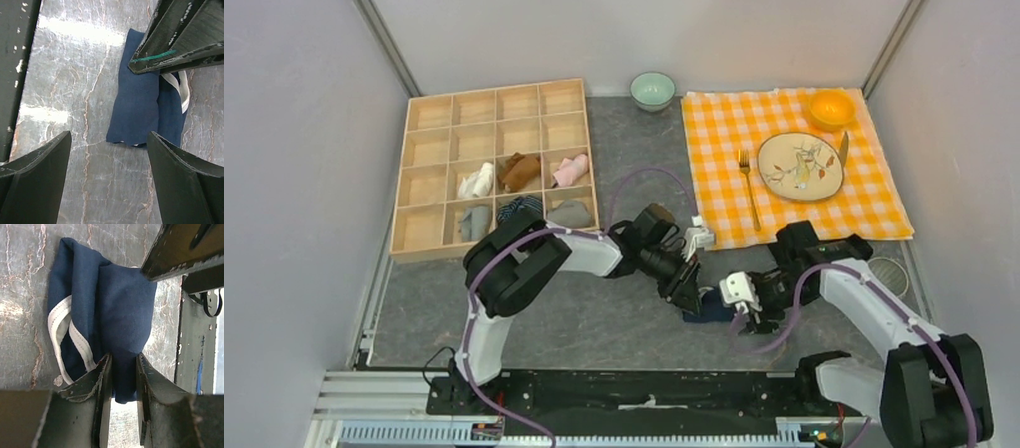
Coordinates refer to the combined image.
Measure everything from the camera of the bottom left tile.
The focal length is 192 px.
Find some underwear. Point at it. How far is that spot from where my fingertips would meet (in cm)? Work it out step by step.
Where the fingertips would meet: at (123, 356), depth: about 14.9 cm
Underwear: at (108, 302), depth: about 13.2 cm
Ahead = object depth - fingertip depth = 13.2 - 14.9 = -1.7 cm
Right of the fingertips: about -1.0 cm
Down from the fingertips: about -3.9 cm
Total distance = sqrt(ahead^2 + right^2 + down^2) = sqrt((-1.7)^2 + (-1.0)^2 + (-3.9)^2) = 4.4 cm
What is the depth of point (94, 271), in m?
0.13
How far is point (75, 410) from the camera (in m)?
0.05
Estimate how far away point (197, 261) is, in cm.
9.7
